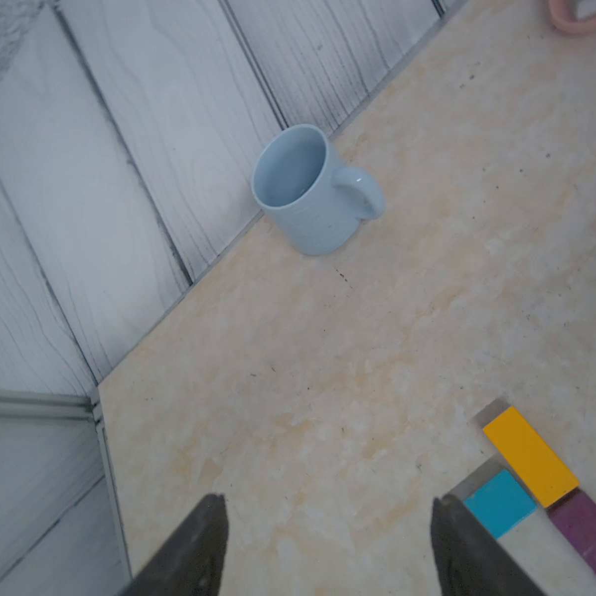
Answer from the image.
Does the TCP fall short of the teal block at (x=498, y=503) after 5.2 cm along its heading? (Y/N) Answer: Y
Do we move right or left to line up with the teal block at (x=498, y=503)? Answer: That's right.
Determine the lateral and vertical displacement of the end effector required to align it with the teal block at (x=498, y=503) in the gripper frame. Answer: Move 12.9 cm right and 13.2 cm down.
